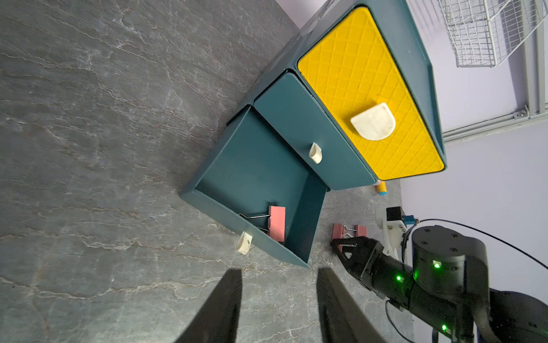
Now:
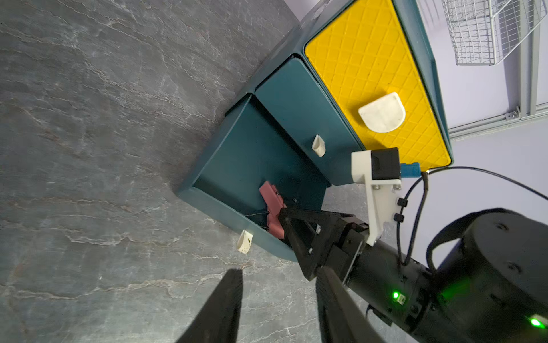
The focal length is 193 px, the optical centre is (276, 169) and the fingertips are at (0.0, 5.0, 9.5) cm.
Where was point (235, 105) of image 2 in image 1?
[235, 116]
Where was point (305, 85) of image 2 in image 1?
[300, 97]
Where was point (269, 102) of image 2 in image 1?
[267, 112]
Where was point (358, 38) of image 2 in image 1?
[346, 54]
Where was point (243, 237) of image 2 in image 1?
[242, 238]
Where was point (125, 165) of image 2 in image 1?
[134, 175]
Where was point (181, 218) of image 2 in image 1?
[186, 224]
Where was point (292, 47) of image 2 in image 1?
[287, 61]
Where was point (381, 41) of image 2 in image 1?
[367, 57]
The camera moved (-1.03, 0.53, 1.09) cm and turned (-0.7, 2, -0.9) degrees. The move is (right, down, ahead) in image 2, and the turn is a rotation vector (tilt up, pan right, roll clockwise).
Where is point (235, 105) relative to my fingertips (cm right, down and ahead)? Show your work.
Match in image 1: (235, 116)
Lens distortion: small
With the camera's turn undone = (235, 116) rotated by (0.7, -2, 0.9) degrees = (229, 112)
Disparity in y = 112 - 105 = 7 px, too small to triangulate
Estimated depth ≈ 25.5 cm
Right of the camera ≈ -5.4 cm
Down from the camera ≈ -7.8 cm
Offset = (right, down, depth) - fingertips = (-5.4, -7.8, 25.5) - (0.0, 5.0, 9.5) = (-5.4, -12.8, 16.0) cm
Between the fingers? no
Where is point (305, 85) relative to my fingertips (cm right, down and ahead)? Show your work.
Match in image 1: (300, 97)
Lens distortion: small
With the camera's turn undone = (300, 97) rotated by (0.7, -2, 0.9) degrees = (294, 95)
Disparity in x = 294 - 305 = -11 px
Pixels from centre = 294 - 276 = 18 px
Depth = (focal length * move right - pixels from centre * move ahead) / disparity = (193 * (-1.03) - 18 * 1.09) / (-11) = (-198.79 - 19.62) / (-11) = -218.41 / (-11) = 19.9 cm
Right of the camera ≈ 3.0 cm
Down from the camera ≈ -8.1 cm
Offset = (right, down, depth) - fingertips = (3.0, -8.1, 19.9) - (0.0, 5.0, 9.5) = (3.0, -13.1, 10.4) cm
Between the fingers? no
